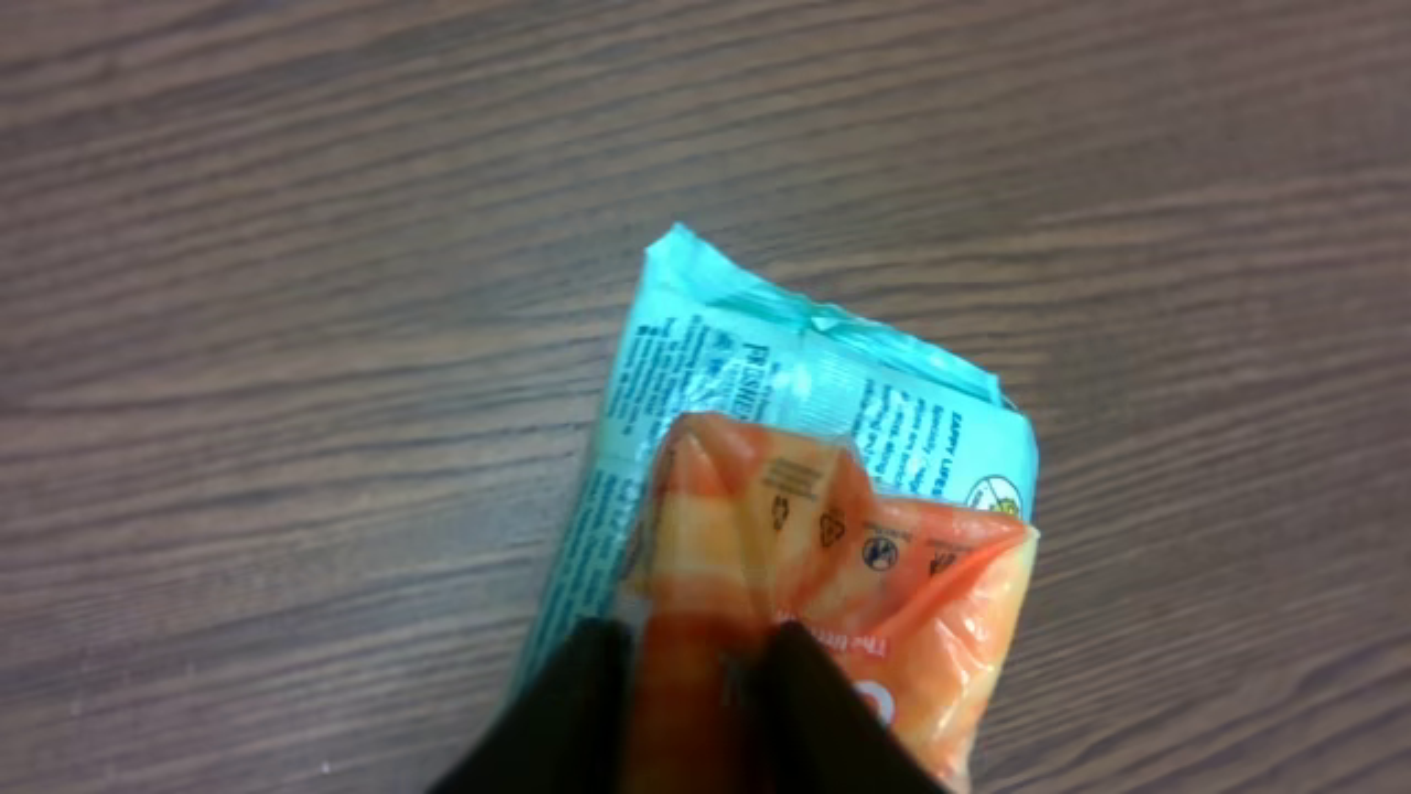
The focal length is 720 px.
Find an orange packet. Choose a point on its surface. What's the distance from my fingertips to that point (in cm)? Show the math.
Where the fingertips would meet: pixel (697, 656), depth ≈ 9.5 cm
Orange packet: pixel (772, 543), depth ≈ 8.8 cm
Ahead = object depth - fingertip depth = 8.8 - 9.5 = -0.7 cm
Right of the fingertips ≈ 0.9 cm
Down from the fingertips ≈ -1.6 cm
Straight-line distance = √(ahead² + right² + down²) = √((-0.7)² + 0.9² + (-1.6)²) = 2.0 cm
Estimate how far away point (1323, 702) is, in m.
0.227
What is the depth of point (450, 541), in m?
0.205
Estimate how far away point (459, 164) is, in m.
0.226
